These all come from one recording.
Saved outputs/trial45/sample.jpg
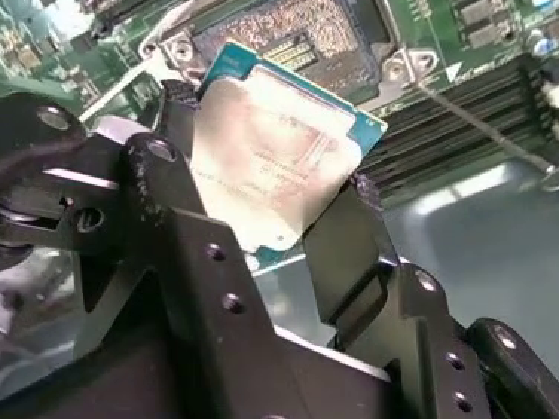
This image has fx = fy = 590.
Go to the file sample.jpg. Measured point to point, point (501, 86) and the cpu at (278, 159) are 14.2 cm apart.
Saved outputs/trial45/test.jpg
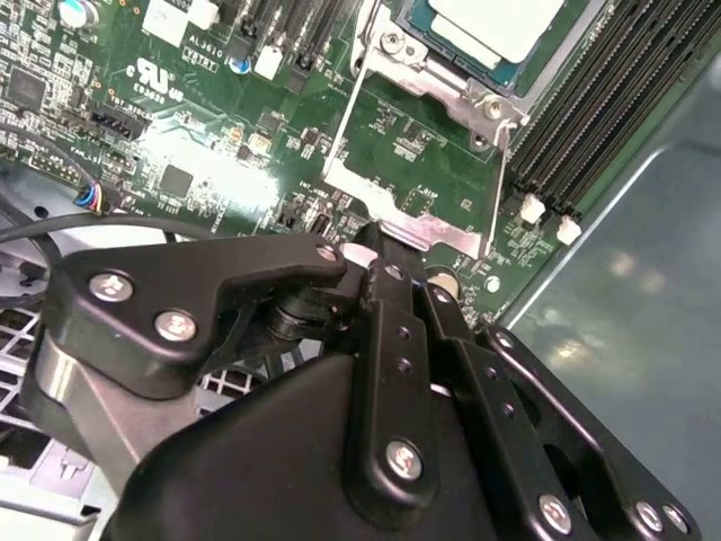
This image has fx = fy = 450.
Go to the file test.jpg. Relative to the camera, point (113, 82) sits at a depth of 16.1 cm.
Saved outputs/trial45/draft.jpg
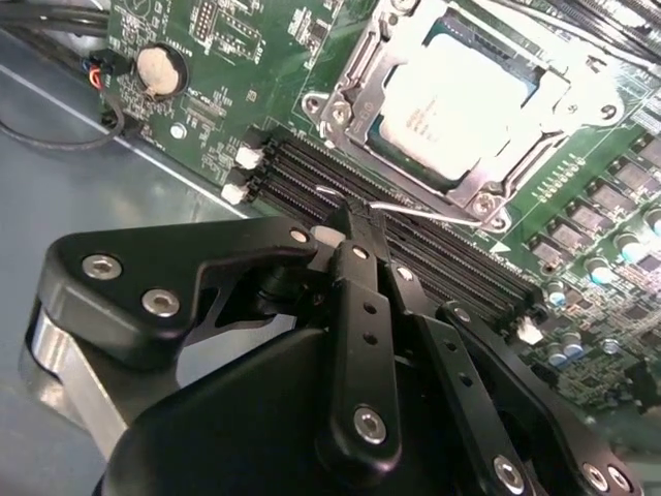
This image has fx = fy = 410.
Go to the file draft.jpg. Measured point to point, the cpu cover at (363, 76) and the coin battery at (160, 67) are 8.9 cm apart.
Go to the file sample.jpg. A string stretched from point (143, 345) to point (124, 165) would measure 4.3 cm.
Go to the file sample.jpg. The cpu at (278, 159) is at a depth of 14.4 cm.
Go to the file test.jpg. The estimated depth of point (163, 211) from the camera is 18.6 cm.
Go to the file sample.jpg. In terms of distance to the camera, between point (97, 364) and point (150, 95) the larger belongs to point (150, 95).
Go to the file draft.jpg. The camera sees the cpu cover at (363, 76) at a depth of 15.4 cm.
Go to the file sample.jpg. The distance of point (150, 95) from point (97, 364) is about 18.7 cm.
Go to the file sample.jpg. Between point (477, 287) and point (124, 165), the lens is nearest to point (124, 165).
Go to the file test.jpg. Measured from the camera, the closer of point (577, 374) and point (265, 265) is point (265, 265).
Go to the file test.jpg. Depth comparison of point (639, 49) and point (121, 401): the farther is point (639, 49).
